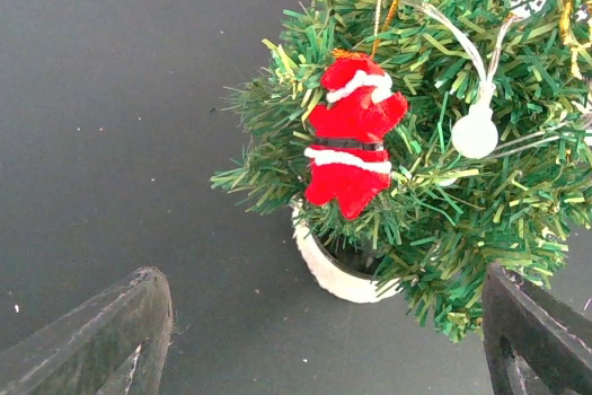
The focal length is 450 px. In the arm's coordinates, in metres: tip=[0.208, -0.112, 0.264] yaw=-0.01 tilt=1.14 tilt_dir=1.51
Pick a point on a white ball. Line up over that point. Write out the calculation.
White ball: pixel (474, 131)
Going straight down, the gripper lands: below the picture
Gap right in the picture ≈ 0.050 m
Gap up in the picture ≈ 0.063 m
Picture right, in the arm's axes = (cos(yaw), sin(yaw)) = (cos(-0.01), sin(-0.01)) = (1.000, -0.010)
Picture up, in the arm's axes = (-sin(yaw), cos(yaw)) = (0.010, 1.000)
Move = gap right × picture right + gap up × picture up = 0.050 × (1.000, -0.010) + 0.063 × (0.010, 1.000) = (0.051, 0.062) m
New position = tip + move = (0.208, -0.112) + (0.051, 0.062) = (0.259, -0.050) m
Distance to move = √(0.051² + 0.062²) = 0.080 m
Lined up to begin with (within 0.02 m)? 0.080 ≥ 0.02, so no
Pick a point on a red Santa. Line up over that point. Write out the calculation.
Red Santa: pixel (351, 165)
Going straight down, the gripper lands: below the picture
Gap right in the picture ≈ 0.010 m
Gap up in the picture ≈ 0.056 m
Picture right, in the arm's axes = (cos(yaw), sin(yaw)) = (cos(-0.01), sin(-0.01)) = (1.000, -0.010)
Picture up, in the arm's axes = (-sin(yaw), cos(yaw)) = (0.010, 1.000)
Move = gap right × picture right + gap up × picture up = 0.010 × (1.000, -0.010) + 0.056 × (0.010, 1.000) = (0.011, 0.056) m
New position = tip + move = (0.208, -0.112) + (0.011, 0.056) = (0.219, -0.056) m
Distance to move = √(0.011² + 0.056²) = 0.057 m
Lined up to begin with (within 0.02 m)? 0.057 ≥ 0.02, so no
